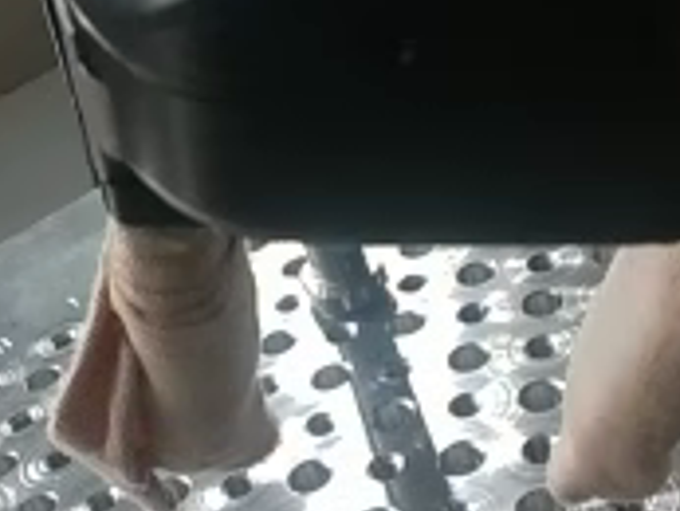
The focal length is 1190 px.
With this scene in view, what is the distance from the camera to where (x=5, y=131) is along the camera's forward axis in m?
2.318

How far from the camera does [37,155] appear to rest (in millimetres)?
2175

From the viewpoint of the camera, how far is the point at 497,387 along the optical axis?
21.9 centimetres

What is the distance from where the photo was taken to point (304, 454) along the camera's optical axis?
0.721 ft

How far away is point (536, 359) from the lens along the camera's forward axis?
8.77 inches

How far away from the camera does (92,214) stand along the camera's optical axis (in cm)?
32.9

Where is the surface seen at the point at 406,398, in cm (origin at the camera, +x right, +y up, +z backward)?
(1.3, -2.7, -22.4)

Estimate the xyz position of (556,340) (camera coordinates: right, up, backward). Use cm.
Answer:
(4.1, -1.6, -22.6)

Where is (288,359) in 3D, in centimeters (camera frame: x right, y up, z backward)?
(-1.1, -2.2, -24.6)

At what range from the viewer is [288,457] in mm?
220

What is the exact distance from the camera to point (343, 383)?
0.769 feet

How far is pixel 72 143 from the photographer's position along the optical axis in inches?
85.66
